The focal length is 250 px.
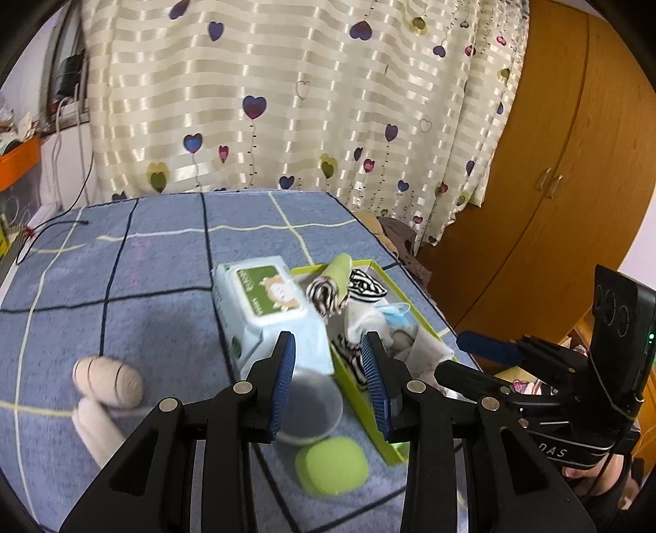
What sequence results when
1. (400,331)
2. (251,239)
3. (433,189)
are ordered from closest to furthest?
(400,331)
(251,239)
(433,189)

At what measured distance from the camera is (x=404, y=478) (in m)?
0.192

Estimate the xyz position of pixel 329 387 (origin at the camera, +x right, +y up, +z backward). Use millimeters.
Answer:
(3, -100, -208)

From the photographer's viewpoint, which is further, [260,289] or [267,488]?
[260,289]

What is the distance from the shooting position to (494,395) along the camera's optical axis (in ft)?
0.356

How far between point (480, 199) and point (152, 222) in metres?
1.106

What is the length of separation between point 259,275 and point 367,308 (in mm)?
129

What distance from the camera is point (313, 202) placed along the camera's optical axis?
0.604m

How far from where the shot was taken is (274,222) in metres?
0.499

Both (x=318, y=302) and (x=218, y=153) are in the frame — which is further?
(x=218, y=153)

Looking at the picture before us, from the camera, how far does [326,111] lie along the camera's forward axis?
0.582 meters

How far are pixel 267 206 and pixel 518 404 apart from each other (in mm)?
555

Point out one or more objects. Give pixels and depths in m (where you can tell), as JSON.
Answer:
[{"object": "round green puff", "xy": [332, 465], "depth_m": 0.153}, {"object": "wet wipes pack", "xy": [267, 295], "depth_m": 0.253}, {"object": "beige rolled bandage", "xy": [109, 381]}]

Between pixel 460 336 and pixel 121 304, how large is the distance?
39.1 cm

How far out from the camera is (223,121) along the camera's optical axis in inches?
19.13

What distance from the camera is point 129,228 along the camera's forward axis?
1.186ft

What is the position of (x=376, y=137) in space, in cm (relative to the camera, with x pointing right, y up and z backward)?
(16.6, 45.1, -72.4)

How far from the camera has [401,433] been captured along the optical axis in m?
0.066
